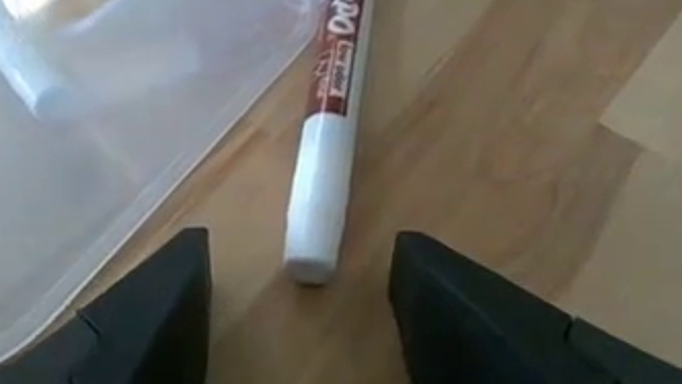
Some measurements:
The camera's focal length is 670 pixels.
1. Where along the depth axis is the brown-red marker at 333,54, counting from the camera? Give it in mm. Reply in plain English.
Looking through the camera, the brown-red marker at 333,54 is about 130 millimetres away.
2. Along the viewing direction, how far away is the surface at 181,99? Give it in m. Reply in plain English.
From the lens, the surface at 181,99 is about 0.127 metres away.
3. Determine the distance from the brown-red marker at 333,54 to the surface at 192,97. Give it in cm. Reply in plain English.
The vector from the brown-red marker at 333,54 to the surface at 192,97 has a length of 2.9 centimetres.
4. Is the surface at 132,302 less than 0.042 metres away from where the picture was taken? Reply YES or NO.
NO
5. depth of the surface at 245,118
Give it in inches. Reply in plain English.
The camera is separated from the surface at 245,118 by 5.1 inches.
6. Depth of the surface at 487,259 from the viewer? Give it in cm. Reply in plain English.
Relative to the camera, the surface at 487,259 sits at a depth of 11.9 centimetres.
